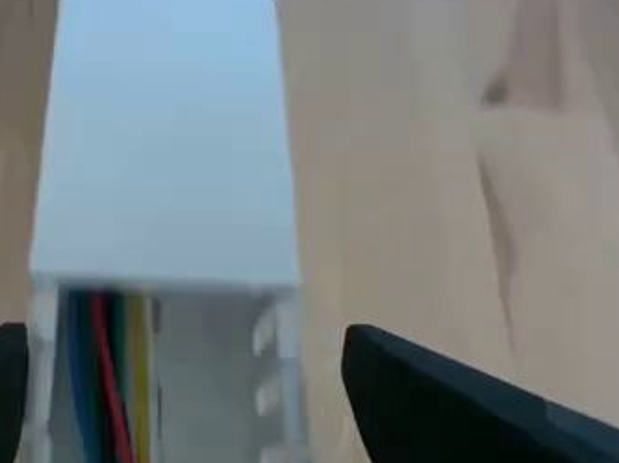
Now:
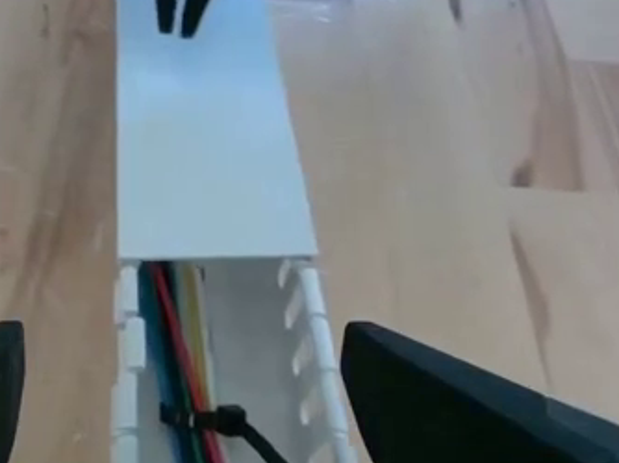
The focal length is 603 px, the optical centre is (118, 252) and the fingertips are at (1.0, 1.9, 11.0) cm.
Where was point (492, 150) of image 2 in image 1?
[464, 63]
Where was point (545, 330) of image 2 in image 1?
[512, 277]
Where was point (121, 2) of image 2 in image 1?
out of view
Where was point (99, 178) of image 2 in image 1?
[6, 92]
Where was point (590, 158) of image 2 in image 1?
[573, 69]
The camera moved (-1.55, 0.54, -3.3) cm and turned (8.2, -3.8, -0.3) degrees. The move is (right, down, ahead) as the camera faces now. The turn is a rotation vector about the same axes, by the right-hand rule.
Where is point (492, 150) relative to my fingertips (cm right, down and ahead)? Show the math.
Match in image 1: (464, 63)
Lens distortion: small
Corrected for the turn = (464, 63) rotated by (-8.2, 3.8, 0.3) degrees = (507, 151)
Shift in x = 507 − 492 = 15 px
Pixels from centre = 507 − 118 = 389 px
Depth = (focal length × move right − pixels from centre × move ahead) ÷ shift = (603 × (-1.55) − 389 × (-3.3)) ÷ 15 = (-934.65 − (-1283.7)) ÷ 15 = 349.05 ÷ 15 = 23.3 cm
Right of the camera = (x − centre x) × depth ÷ focal length = (492 − 118) × 23.3 ÷ 603 = 14.5 cm
Down from the camera = (y − centre y) × depth ÷ focal length = (150 − 252) × 23.3 ÷ 603 = -3.9 cm
Offset = (right, down, depth) − fingertips = (14.5, -3.9, 23.3) − (1.0, 1.9, 11.0) = (13.5, -5.8, 12.3) cm
Would closing now pinch that exact spot? no
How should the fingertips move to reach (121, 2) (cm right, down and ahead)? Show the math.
Match in image 1: out of view, so can't triangulate
Depth by eye ≈ 19.6 cm
Right of the camera = (x − centre x) × depth ÷ focal length = (121 − 118) × 19.6 ÷ 603 = 0.1 cm
Down from the camera = (y − centre y) × depth ÷ focal length = (2 − 252) × 19.6 ÷ 603 = -8.1 cm
Offset = (right, down, depth) − fingertips = (0.1, -8.1, 19.6) − (1.0, 1.9, 11.0) = (-0.9, -10.0, 8.6) cm
Would closing now pinch that exact spot? no
